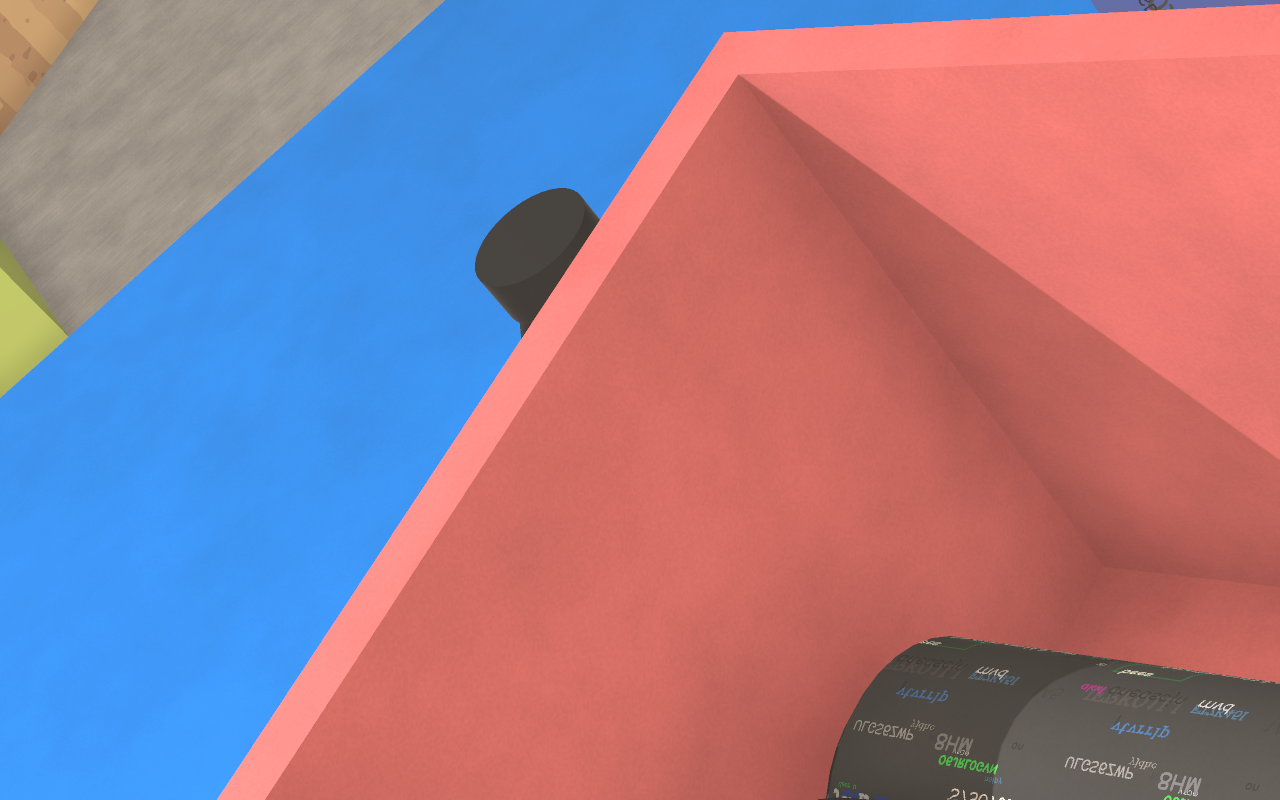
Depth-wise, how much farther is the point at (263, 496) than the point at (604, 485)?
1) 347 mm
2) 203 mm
1) 347 mm
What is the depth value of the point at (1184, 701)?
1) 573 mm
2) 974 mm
1) 573 mm
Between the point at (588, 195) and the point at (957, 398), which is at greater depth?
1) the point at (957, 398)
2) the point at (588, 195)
2) the point at (588, 195)
